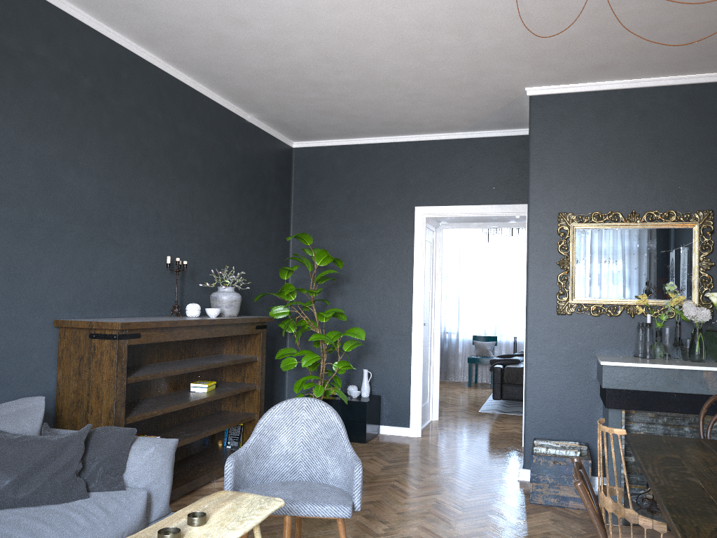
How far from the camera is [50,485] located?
2.62m

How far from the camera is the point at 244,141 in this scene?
564 cm

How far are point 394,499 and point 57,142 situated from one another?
10.0ft

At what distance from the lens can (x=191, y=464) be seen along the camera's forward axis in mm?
4571

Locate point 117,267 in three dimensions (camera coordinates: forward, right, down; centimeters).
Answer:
(405, -157, -7)

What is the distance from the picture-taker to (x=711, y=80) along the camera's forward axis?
442cm

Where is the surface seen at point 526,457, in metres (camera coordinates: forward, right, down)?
(4.72, 1.27, 1.36)

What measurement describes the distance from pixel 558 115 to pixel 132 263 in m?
3.31

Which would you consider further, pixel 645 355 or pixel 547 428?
pixel 547 428

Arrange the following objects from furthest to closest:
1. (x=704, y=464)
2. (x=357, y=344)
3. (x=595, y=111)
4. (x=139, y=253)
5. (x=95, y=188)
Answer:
(x=357, y=344) > (x=595, y=111) > (x=139, y=253) > (x=95, y=188) > (x=704, y=464)

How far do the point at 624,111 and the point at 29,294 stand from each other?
418 cm

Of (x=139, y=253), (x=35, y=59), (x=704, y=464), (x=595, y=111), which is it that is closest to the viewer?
(x=704, y=464)

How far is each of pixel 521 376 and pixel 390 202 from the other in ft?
9.50

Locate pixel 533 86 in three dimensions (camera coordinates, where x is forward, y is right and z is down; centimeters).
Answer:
(476, 135, -148)

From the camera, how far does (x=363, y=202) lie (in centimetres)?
640

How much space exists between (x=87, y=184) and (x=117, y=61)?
2.84 ft

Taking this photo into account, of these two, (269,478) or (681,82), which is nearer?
(269,478)

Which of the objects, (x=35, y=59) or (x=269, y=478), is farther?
(x=35, y=59)

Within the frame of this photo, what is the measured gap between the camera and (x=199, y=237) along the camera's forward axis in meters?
4.97

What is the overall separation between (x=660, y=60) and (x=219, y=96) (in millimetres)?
3355

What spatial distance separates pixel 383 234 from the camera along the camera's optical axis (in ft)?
20.7

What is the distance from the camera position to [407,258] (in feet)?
20.5

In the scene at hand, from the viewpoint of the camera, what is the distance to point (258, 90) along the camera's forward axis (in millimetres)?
5009
